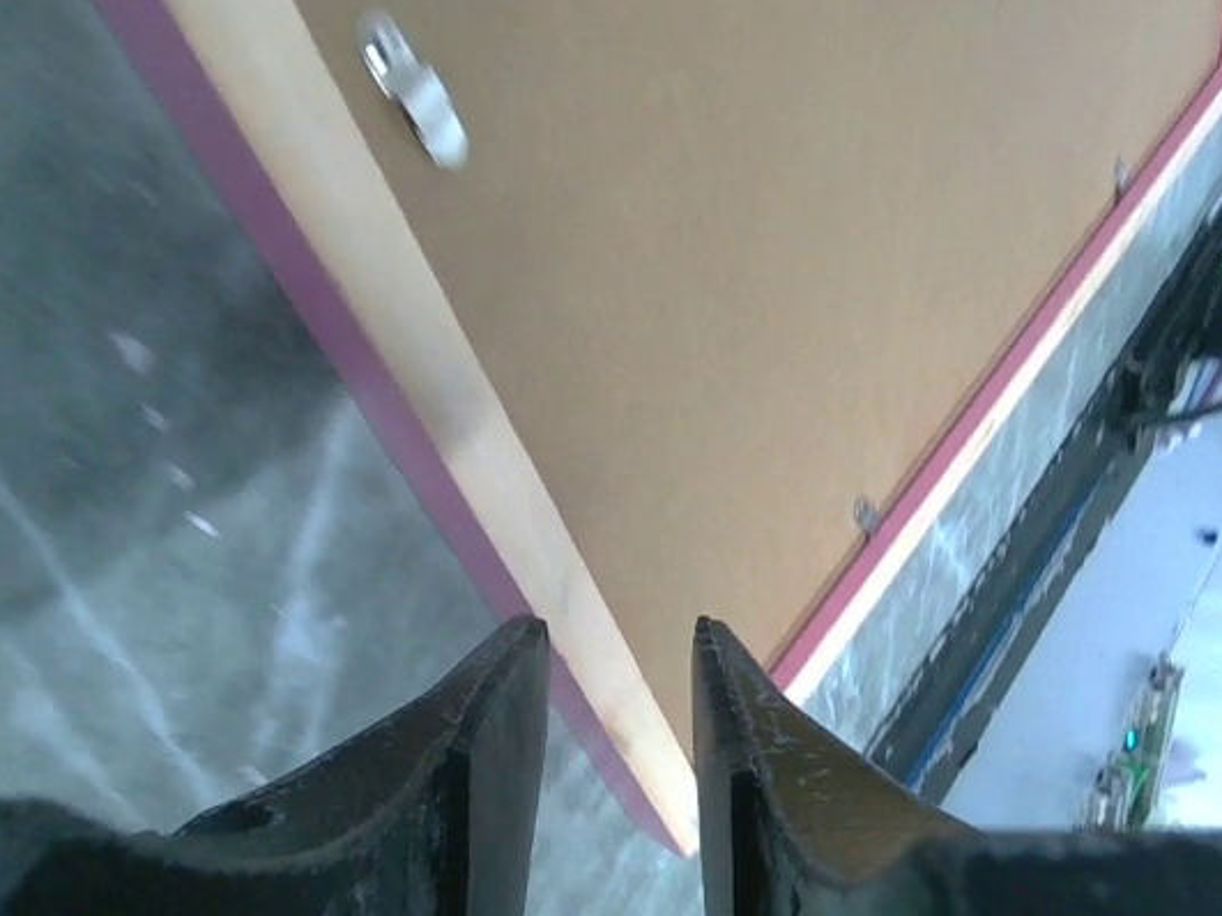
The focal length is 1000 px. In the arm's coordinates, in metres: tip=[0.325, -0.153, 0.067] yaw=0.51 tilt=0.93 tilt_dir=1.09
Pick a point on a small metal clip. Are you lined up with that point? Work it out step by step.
Small metal clip: pixel (406, 79)
Spot straight below the gripper: (384, 518)
Gap right in the picture ~ 0.004 m
Gap up in the picture ~ 0.075 m
Picture right, in the arm's axes = (cos(yaw), sin(yaw)) = (cos(0.51), sin(0.51)) = (0.873, 0.488)
Picture up, in the arm's axes = (-sin(yaw), cos(yaw)) = (-0.488, 0.873)
Move = gap right * picture right + gap up * picture up = 0.004 * (0.873, 0.488) + 0.075 * (-0.488, 0.873) = (-0.033, 0.067) m
New position = tip + move = (0.325, -0.153) + (-0.033, 0.067) = (0.292, -0.086) m
Length of the move = sqrt((-0.033)**2 + 0.067**2) = 0.075 m
Lined up (within 0.02 m)? 0.075 >= 0.02, so no
